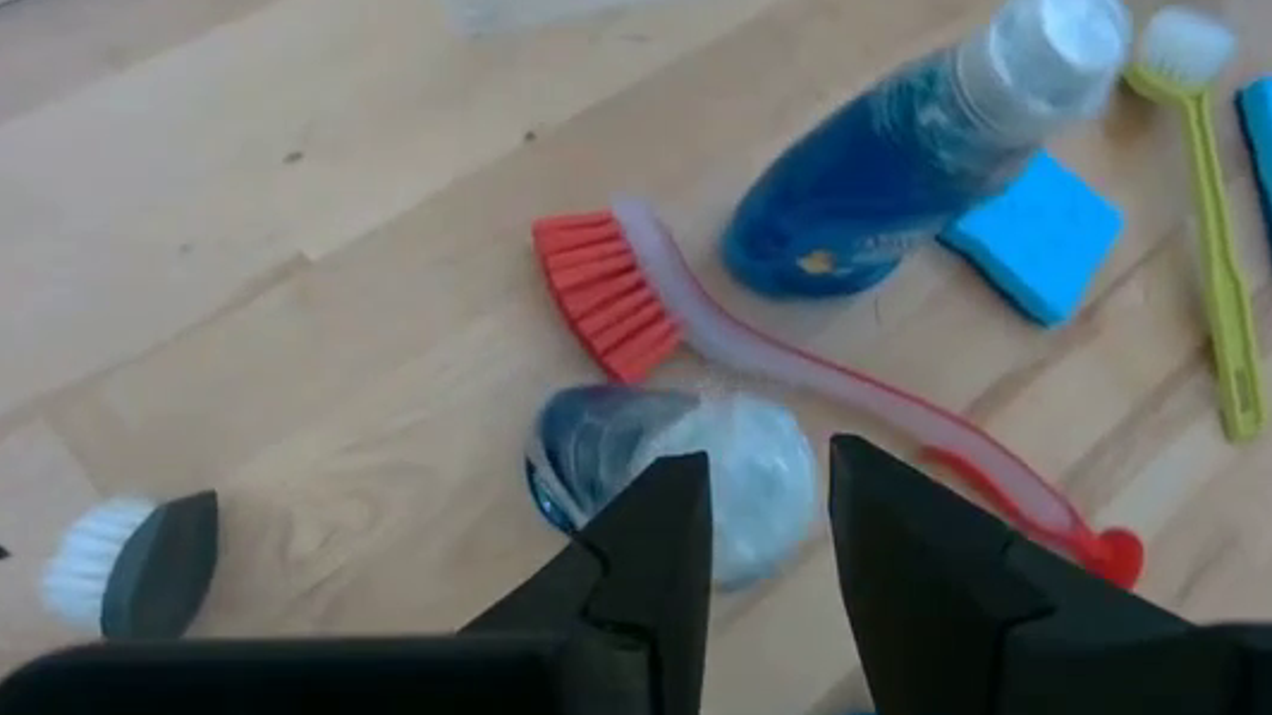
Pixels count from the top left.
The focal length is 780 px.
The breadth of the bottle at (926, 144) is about 4.1 centimetres.
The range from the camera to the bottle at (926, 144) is 18.9 centimetres.
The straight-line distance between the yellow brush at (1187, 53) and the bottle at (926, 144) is 23.9 centimetres.
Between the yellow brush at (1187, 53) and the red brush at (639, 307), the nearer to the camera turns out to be the red brush.
